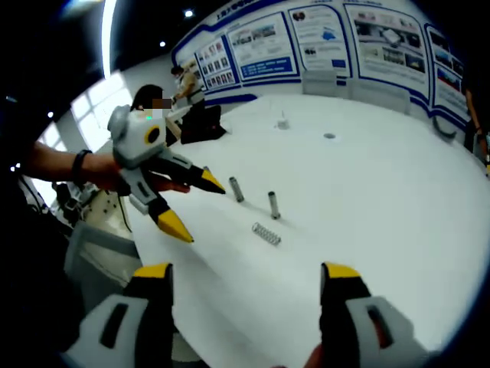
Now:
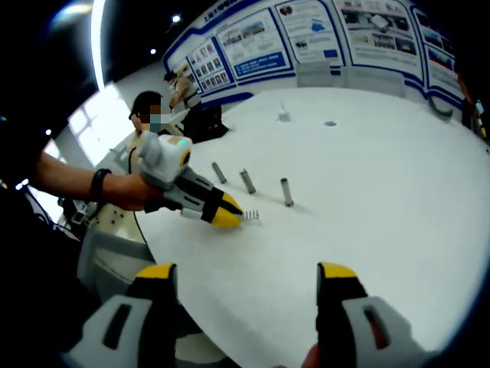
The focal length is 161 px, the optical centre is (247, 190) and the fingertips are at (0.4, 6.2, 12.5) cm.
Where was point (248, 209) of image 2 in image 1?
[235, 217]
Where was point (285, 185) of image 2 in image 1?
[273, 198]
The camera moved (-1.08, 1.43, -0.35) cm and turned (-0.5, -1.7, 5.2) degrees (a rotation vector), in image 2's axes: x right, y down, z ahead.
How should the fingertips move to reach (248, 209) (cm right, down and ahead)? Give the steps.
Match in image 1: (235, 217)
Lens distortion: small
Without the rotation = (235, 217) rotated by (0.5, 1.7, -5.2) degrees = (242, 216)
Disparity in y = 216 − 209 = 7 px, too small to triangulate
Estimated depth ≈ 30.4 cm
Right of the camera = (x − centre x) × depth / focal length = (248 − 247) × 30.4 / 161 = 0.2 cm
Down from the camera = (y − centre y) × depth / focal length = (209 − 190) × 30.4 / 161 = 3.6 cm
From the fingertips = (right, down, depth) − fingertips = (0.2, 3.6, 30.4) − (0.4, 6.2, 12.5) = (-0.2, -2.6, 17.9) cm
Between the fingers? no
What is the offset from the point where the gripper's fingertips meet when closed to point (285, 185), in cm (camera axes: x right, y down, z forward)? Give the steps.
Match in image 1: (273, 198)
Lens distortion: small
Without the rotation = (273, 198) rotated by (0.5, 1.7, -5.2) degrees = (278, 194)
Disparity in y = 194 − 185 = 9 px, too small to triangulate
Estimated depth ≈ 24.7 cm
Right of the camera ≈ 6.0 cm
Down from the camera ≈ -0.6 cm
From the fingertips = (right, down, depth) − fingertips = (6.0, -0.6, 24.7) − (0.4, 6.2, 12.5) = (5.6, -6.8, 12.2) cm
Between the fingers? no
